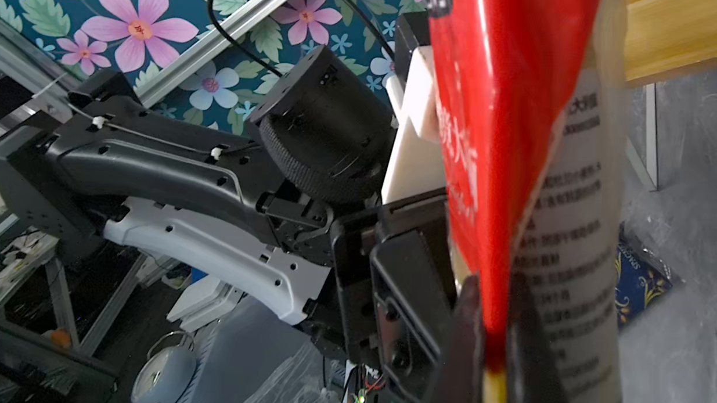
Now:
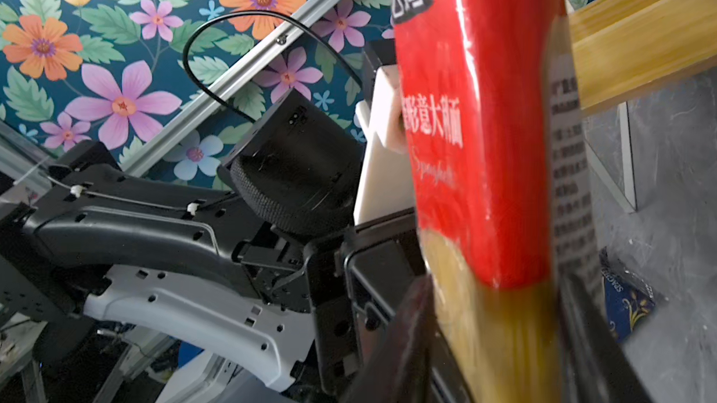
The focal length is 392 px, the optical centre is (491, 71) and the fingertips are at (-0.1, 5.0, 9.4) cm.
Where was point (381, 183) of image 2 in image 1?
[411, 167]
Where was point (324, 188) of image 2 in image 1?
[353, 152]
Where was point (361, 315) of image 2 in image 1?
[382, 305]
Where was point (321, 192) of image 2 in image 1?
[349, 156]
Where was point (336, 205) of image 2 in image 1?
[364, 170]
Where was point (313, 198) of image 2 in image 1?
[342, 162]
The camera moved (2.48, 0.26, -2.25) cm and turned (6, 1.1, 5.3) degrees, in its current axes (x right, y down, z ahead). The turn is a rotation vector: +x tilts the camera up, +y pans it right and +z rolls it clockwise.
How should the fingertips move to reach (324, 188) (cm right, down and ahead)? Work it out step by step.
Same point in image 1: (353, 152)
Lens distortion: small
With the camera's turn undone = (353, 152) rotated by (-6, -1.1, -5.3) degrees = (351, 210)
Shift in x = 351 − 324 = 27 px
Pixels from centre = 351 − 491 = -140 px
Depth = (focal length × move right − pixels from centre × move ahead) / shift = (392 × 2.48 − (-140) × (-2.25)) / 27 = (972.16 − 315) / 27 = 657.16 / 27 = 24.3 cm
Right of the camera ≈ -10.5 cm
Down from the camera ≈ 6.9 cm
From the fingertips = (right, down, depth) − fingertips = (-10.5, 6.9, 24.3) − (-0.1, 5.0, 9.4) = (-10.4, 1.9, 14.9) cm
Would closing now pinch that exact spot? no
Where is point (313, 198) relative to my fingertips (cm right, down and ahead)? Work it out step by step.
Same point in image 1: (342, 162)
Lens distortion: small
With the camera's turn undone = (342, 162) rotated by (-6, -1.1, -5.3) degrees = (340, 222)
Shift in x = 340 − 313 = 27 px
Pixels from centre = 340 − 491 = -151 px
Depth = (focal length × move right − pixels from centre × move ahead) / shift = (392 × 2.48 − (-151) × (-2.25)) / 27 = (972.16 − 339.75) / 27 = 632.41 / 27 = 23.4 cm
Right of the camera ≈ -10.8 cm
Down from the camera ≈ 7.2 cm
From the fingertips = (right, down, depth) − fingertips = (-10.8, 7.2, 23.4) − (-0.1, 5.0, 9.4) = (-10.7, 2.2, 14.0) cm
Would closing now pinch that exact spot? no
